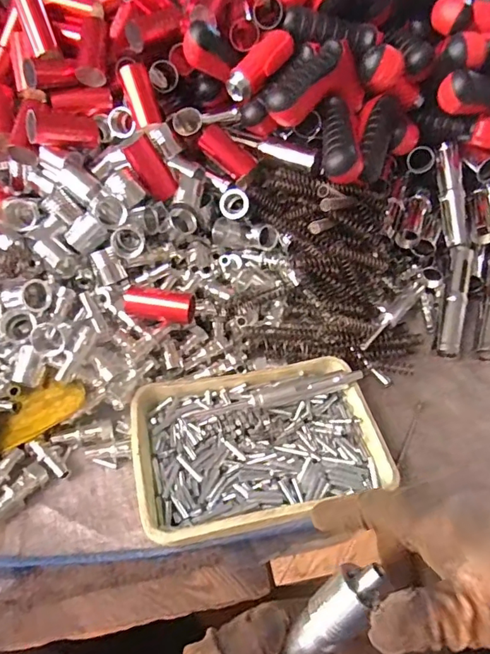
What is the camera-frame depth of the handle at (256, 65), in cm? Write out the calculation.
Edges: (289, 33), (229, 95)
Physical size across the view: about 9.1 cm
Size in the image = sqrt((289 - 229)^2 + (95 - 33)^2) = 86 px
Focal length: about 470 px
Depth = focal length * physical size / size in the image = 470 * 9.1 / 86 = 49.7 cm
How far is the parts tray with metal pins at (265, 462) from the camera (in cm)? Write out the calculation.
Edges: (132, 470), (380, 431)
Physical size across the view: about 21.5 cm
Size in the image = sqrt((380 - 132)^2 + (470 - 431)^2) = 251 px
Depth = focal length * physical size / size in the image = 470 * 21.5 / 251 = 40.3 cm
